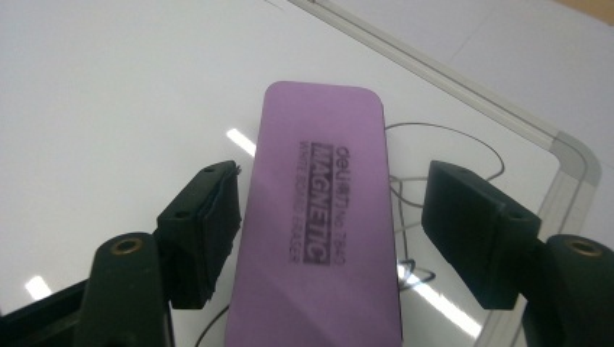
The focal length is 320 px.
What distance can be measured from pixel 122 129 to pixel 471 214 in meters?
0.156

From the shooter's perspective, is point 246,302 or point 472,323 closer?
point 246,302

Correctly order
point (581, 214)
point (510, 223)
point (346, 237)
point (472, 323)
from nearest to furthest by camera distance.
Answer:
1. point (510, 223)
2. point (346, 237)
3. point (472, 323)
4. point (581, 214)

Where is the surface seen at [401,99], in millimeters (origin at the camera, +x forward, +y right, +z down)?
(180, 55, -43)

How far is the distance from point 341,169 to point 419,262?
5.8cm

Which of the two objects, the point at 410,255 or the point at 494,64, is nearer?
the point at 410,255

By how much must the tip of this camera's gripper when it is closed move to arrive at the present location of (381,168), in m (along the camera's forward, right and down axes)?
(0.014, 0.021, -0.009)

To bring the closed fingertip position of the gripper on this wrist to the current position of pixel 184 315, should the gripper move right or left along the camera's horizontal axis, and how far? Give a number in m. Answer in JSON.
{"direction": "left", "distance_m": 0.053}

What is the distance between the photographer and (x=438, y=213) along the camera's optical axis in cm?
9.4

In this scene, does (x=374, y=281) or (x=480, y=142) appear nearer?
(x=374, y=281)

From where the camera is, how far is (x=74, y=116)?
156mm

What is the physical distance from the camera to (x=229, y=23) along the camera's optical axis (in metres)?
0.202

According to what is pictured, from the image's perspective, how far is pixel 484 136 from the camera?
0.170 metres

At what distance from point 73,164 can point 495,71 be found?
25.1 centimetres

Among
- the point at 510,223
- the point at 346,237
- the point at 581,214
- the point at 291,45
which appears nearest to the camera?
the point at 510,223

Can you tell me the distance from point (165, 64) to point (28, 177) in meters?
0.088

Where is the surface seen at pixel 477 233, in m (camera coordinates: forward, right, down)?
(0.078, 0.042, 0.015)

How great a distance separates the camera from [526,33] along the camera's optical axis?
0.234 m

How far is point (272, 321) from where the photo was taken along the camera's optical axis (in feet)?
0.265

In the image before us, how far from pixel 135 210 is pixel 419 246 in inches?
4.83

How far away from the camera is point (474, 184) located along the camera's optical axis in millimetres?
80

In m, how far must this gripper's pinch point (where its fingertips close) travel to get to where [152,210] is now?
0.079

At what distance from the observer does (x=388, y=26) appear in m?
0.224

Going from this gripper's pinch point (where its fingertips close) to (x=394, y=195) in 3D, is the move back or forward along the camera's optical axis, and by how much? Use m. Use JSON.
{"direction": "forward", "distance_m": 0.034}

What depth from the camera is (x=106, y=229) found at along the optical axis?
129 mm

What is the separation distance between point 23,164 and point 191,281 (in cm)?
12.5

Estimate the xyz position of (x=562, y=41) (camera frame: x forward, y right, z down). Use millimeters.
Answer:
(234, 191, -99)
